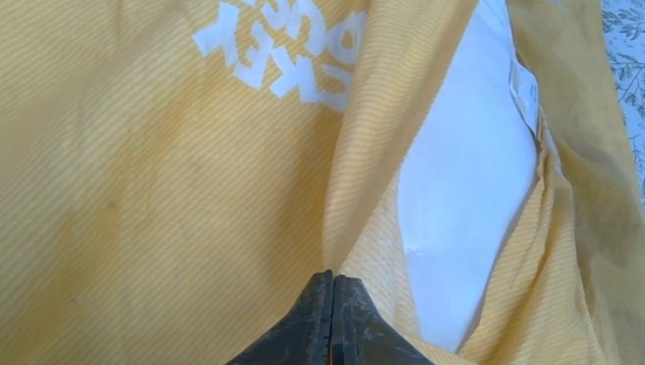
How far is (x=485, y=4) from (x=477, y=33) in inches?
1.06

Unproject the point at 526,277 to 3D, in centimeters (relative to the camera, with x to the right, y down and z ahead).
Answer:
(9.7, 4.5, 23.1)

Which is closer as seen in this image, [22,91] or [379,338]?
[379,338]

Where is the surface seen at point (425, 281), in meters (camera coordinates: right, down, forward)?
(0.044, 0.042, 0.207)

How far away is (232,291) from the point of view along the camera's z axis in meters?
0.18

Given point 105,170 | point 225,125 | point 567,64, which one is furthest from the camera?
point 567,64

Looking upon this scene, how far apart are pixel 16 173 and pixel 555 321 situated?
0.739 feet

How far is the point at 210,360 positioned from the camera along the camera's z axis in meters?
0.17

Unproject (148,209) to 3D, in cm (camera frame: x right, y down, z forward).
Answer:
(-6.1, 1.0, 17.9)

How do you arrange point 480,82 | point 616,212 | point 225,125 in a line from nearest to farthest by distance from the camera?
point 225,125 < point 480,82 < point 616,212

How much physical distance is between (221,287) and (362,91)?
9.3cm

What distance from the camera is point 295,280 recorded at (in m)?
0.19

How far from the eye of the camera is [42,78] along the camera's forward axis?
0.19m

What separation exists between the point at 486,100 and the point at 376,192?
0.10 metres

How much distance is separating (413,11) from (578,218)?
0.20 meters

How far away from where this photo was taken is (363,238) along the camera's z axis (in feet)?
0.58

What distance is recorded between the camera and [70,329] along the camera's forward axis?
158 millimetres

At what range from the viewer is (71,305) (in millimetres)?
160

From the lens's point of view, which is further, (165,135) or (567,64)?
(567,64)

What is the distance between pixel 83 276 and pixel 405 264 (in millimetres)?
116

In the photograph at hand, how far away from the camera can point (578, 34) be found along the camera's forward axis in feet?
1.43

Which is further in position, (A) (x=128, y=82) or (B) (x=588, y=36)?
(B) (x=588, y=36)

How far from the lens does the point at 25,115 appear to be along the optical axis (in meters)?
0.18
